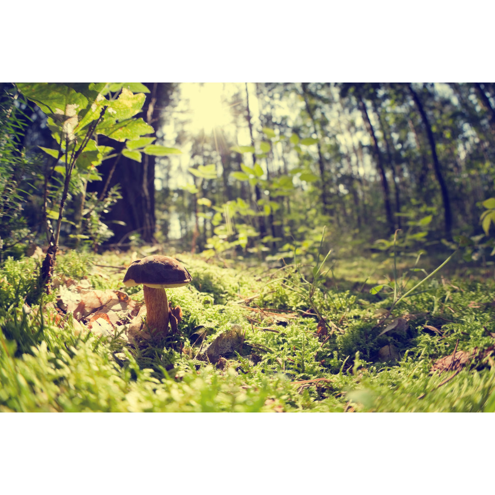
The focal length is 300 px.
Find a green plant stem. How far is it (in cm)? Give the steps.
Location: (422, 280)
Endpoints: (390, 309), (457, 251)
Apparent size = √((457 − 390)² + (309 − 251)²) = 89 px
Physical size ≈ 11.2 cm
Depth = focal length × physical size ÷ apparent size = 300 × 11.2 ÷ 89 = 37.8 cm
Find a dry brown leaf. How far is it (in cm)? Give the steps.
Location: (93, 301)
Endpoints: (59, 298), (135, 306)
Apparent size = √((135 − 59)² + (306 − 298)²) = 76 px
Physical size ≈ 8.9 cm
Depth = focal length × physical size ÷ apparent size = 300 × 8.9 ÷ 76 = 35.1 cm
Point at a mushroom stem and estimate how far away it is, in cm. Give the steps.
Location: (156, 310)
Endpoints: (152, 287), (161, 335)
Apparent size = √((161 − 152)² + (335 − 287)²) = 49 px
Physical size ≈ 5.4 cm
Depth = focal length × physical size ÷ apparent size = 300 × 5.4 ÷ 49 = 33.1 cm
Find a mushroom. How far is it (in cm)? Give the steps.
Location: (156, 287)
Endpoints: (156, 254), (158, 334)
Apparent size = √((158 − 156)² + (334 − 254)²) = 80 px
Physical size ≈ 8.5 cm
Depth = focal length × physical size ÷ apparent size = 300 × 8.5 ÷ 80 = 31.9 cm
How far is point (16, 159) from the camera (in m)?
0.379
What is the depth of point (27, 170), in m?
0.389
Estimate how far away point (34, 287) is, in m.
0.327
